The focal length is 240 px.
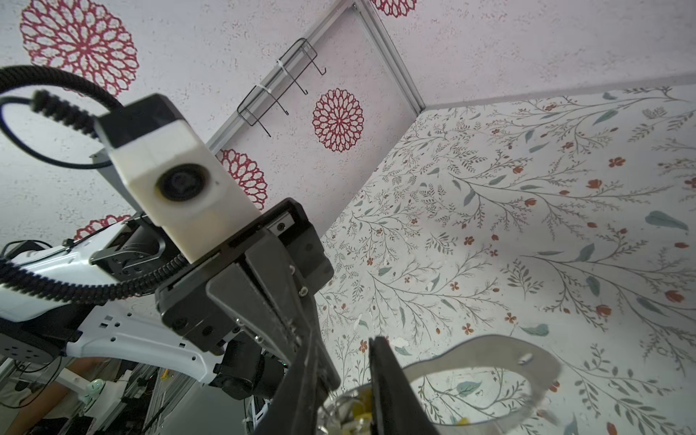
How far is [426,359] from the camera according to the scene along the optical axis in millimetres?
345

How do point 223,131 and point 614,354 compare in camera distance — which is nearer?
point 614,354

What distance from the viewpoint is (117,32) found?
489 millimetres

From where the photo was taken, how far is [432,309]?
38.3cm

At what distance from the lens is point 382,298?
0.457m

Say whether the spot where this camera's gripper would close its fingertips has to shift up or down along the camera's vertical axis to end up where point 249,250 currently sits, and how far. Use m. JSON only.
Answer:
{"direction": "up", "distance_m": 0.029}

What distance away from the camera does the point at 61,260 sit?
0.266 metres

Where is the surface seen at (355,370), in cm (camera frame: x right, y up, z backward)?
(1.5, -25.0, -40.8)

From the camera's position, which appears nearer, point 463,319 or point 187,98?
point 463,319

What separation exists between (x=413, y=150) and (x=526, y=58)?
0.291m

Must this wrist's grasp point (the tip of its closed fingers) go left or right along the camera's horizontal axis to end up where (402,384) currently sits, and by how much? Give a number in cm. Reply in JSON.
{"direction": "right", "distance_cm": 1.7}

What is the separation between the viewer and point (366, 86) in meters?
0.746

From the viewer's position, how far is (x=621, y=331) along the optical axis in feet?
0.799

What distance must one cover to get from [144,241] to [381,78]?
741mm

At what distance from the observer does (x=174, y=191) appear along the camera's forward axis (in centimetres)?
10.7

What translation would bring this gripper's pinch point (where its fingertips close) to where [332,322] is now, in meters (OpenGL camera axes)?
(-0.026, -0.165, -0.408)

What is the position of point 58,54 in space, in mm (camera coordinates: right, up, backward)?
(-547, 281, -462)

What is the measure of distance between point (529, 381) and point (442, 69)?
2.201ft

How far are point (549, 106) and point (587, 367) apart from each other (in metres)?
0.425

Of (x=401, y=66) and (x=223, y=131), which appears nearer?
(x=223, y=131)

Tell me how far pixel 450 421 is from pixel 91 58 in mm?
839

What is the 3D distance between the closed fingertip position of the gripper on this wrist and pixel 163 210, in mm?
97

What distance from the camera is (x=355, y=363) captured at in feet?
1.365

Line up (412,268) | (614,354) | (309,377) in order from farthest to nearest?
(412,268)
(614,354)
(309,377)

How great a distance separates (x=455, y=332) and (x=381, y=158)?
59.6cm

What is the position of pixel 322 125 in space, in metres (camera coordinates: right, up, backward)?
(-0.068, 0.237, -0.718)

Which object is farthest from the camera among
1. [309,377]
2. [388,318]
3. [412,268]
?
[412,268]
